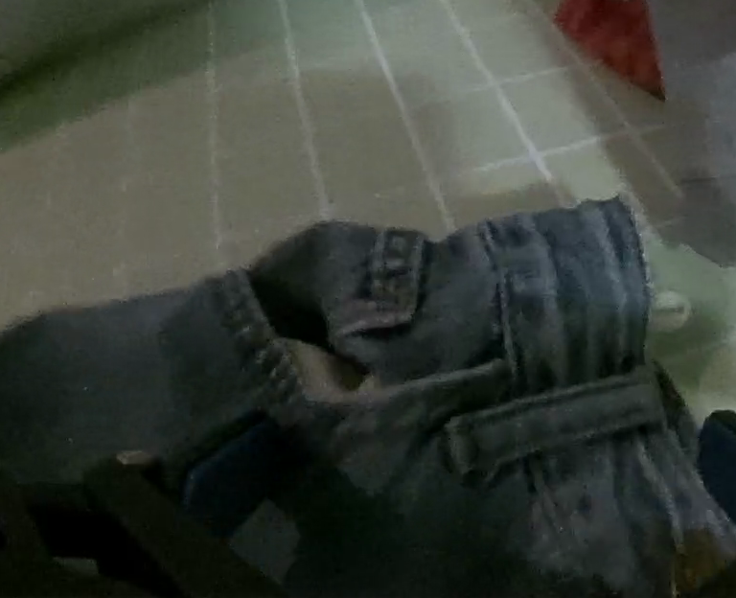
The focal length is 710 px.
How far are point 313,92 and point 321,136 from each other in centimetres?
3.0

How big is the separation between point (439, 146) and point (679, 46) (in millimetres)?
98

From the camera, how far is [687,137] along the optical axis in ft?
0.554

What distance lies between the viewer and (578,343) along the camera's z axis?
14.4 cm

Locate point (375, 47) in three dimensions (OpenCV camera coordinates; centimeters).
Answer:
(0.1, -10.6, 29.1)

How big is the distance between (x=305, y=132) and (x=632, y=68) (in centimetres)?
12.5

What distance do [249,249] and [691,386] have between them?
0.459 feet

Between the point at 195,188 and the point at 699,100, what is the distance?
173mm

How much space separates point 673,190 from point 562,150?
0.041m

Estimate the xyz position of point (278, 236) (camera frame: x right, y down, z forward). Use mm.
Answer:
(-29, -20, 230)

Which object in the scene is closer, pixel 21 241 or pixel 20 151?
pixel 21 241

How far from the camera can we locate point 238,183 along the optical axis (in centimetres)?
25.0

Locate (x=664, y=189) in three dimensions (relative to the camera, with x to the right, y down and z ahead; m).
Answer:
(0.094, -0.035, 0.213)

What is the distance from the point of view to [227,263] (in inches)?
8.93

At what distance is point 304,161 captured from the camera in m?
0.252

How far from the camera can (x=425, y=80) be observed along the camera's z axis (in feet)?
0.883

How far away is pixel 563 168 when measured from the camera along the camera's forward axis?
22.7 centimetres

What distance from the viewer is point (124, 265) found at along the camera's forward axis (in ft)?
0.771

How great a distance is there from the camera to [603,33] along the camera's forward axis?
0.836ft
